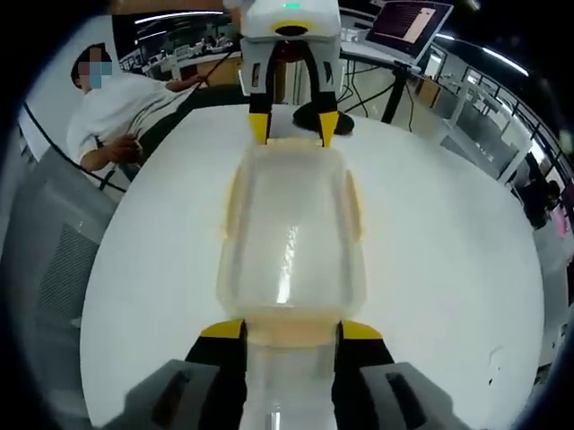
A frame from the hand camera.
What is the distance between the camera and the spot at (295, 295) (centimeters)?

13.6 cm.

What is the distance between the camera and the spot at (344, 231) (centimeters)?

17.0 cm.

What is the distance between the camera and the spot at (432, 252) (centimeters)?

17.5 cm.

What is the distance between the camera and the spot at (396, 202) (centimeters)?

20.8 cm.

